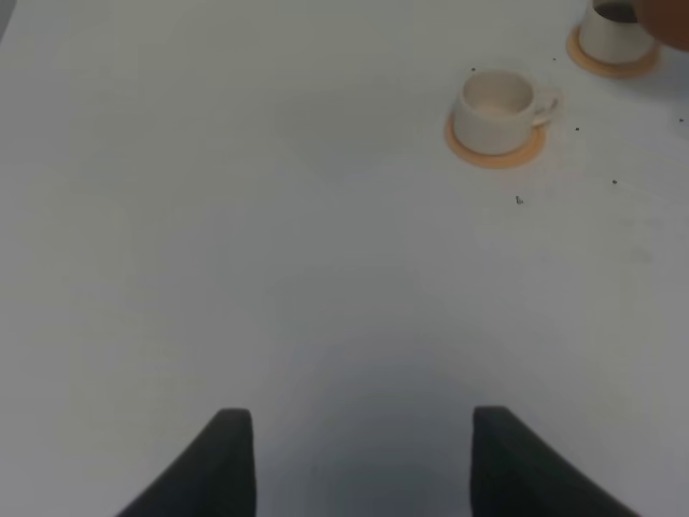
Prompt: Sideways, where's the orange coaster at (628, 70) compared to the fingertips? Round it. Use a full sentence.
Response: The left-right offset of the orange coaster at (628, 70) with respect to the end effector is 17 cm to the right.

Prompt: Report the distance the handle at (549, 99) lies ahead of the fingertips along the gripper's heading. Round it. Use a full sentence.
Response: The along-axis distance from the fingertips to the handle at (549, 99) works out to 27 cm.

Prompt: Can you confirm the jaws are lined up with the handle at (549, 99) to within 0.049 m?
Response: no

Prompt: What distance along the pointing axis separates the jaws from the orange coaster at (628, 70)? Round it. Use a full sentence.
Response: The forward distance from the fingertips along the approach axis to the orange coaster at (628, 70) is 31 cm.

